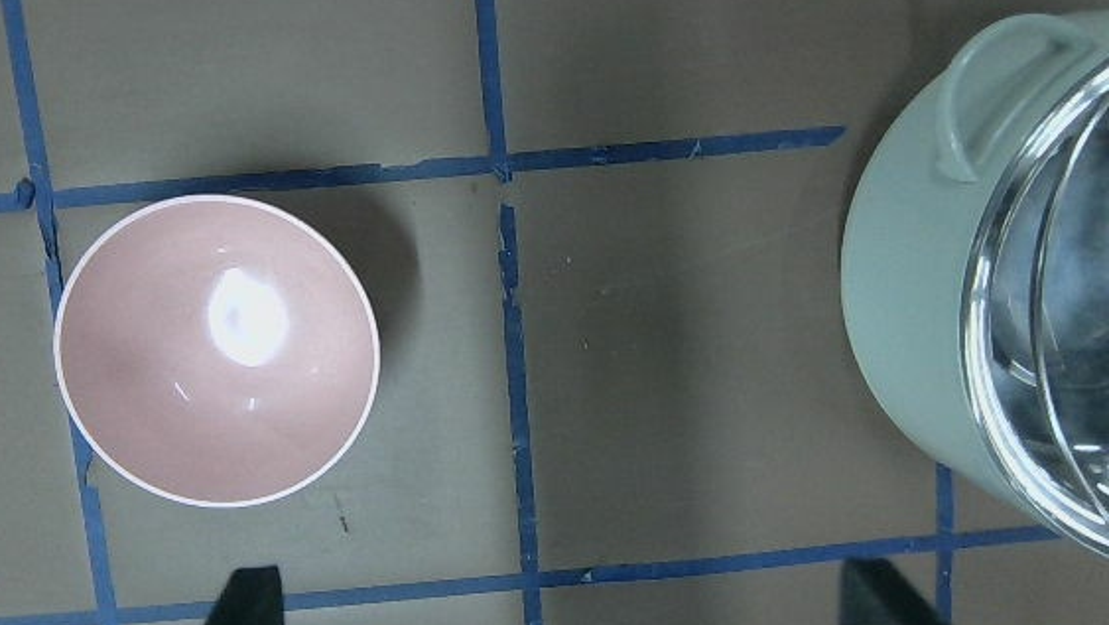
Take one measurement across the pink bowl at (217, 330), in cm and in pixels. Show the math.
Physical span: about 14.7 cm
Opposite edges: (216, 196), (216, 505)
Span in the image = 505 - 196 = 309 px
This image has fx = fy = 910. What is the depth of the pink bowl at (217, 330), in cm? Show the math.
Distance = focal length * physical span / span in the image = 910 * 14.7 / 309 = 43.3 cm
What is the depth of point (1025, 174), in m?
0.363
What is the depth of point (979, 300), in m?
0.369
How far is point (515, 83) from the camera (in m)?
0.471
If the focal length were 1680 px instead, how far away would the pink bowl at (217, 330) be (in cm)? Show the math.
Distance = focal length * physical span / span in the image = 1680 * 14.7 / 309 = 79.9 cm
